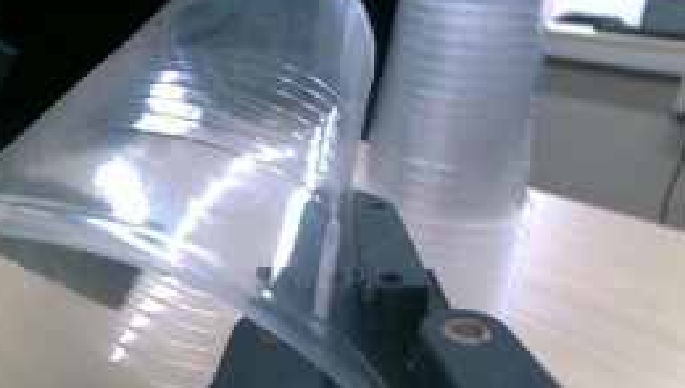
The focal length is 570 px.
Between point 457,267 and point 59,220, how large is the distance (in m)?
0.165

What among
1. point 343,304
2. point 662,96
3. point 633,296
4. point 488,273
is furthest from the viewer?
point 662,96

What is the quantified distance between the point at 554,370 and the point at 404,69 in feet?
0.558

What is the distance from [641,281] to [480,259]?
233mm

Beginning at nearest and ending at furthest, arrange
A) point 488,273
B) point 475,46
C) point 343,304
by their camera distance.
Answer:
point 343,304
point 475,46
point 488,273

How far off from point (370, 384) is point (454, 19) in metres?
0.150

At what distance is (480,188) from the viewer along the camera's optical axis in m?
0.205

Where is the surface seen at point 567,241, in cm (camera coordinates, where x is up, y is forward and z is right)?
(-3.5, 44.1, 16.5)

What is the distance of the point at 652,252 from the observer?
44.1 centimetres

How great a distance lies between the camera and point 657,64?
1.374 m

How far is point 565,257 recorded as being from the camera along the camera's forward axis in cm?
41.3

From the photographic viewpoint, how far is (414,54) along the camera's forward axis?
0.205m

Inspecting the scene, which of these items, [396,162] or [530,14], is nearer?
[530,14]

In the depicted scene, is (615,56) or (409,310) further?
(615,56)

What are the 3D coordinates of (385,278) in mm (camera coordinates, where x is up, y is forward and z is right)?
(-12, 84, 6)

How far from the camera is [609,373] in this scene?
290mm

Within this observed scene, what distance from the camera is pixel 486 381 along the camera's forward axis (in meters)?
0.064

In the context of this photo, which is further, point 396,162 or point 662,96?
point 662,96

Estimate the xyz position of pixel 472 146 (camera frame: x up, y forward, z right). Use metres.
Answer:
(0.016, 0.201, 0.044)

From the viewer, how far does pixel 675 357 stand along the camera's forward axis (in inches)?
12.24

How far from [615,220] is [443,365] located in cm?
47.9

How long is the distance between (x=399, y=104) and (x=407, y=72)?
0.012 m

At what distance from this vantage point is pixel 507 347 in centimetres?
7.1
